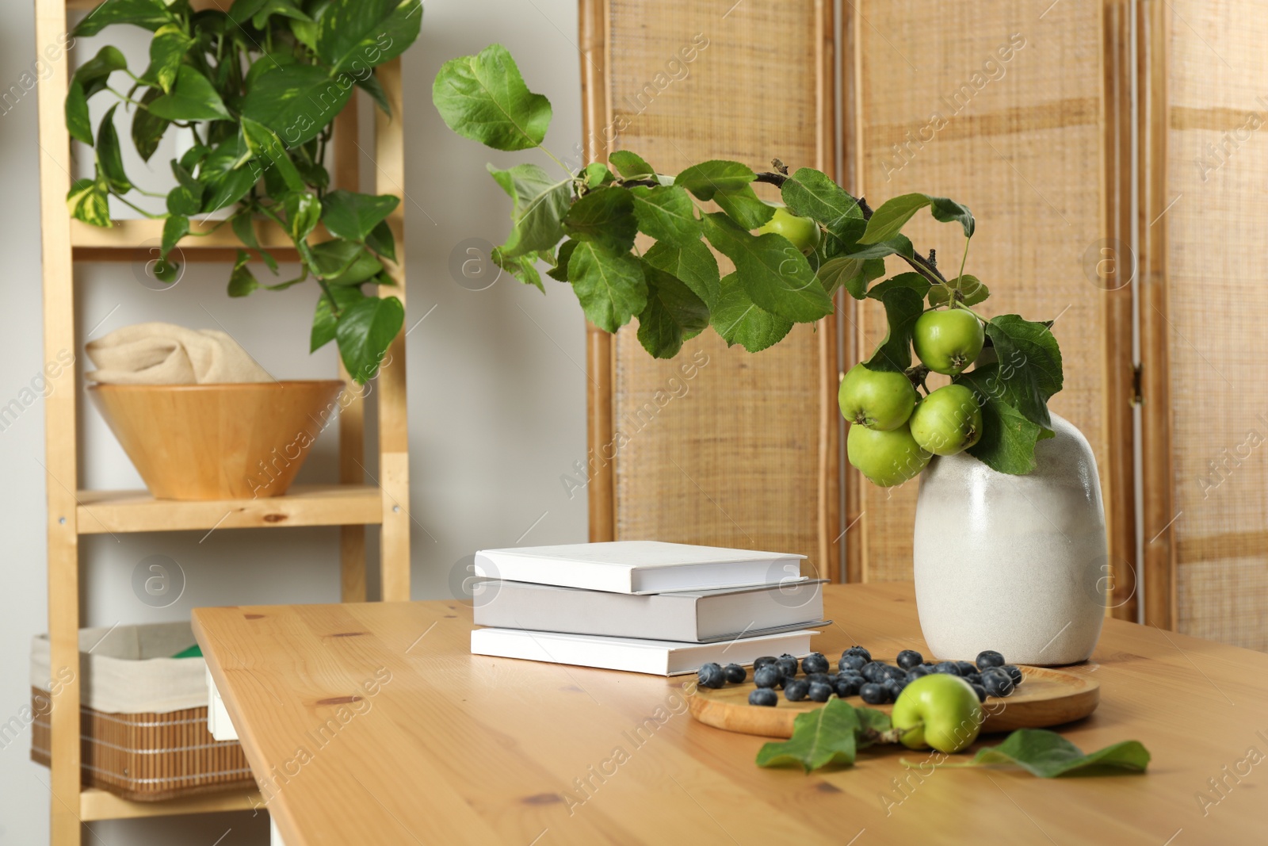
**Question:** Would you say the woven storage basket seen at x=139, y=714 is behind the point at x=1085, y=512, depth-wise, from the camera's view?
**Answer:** Yes.

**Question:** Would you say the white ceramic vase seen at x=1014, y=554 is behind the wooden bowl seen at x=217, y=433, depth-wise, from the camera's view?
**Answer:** No.

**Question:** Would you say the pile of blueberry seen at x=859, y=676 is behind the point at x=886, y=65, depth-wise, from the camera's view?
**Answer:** No.

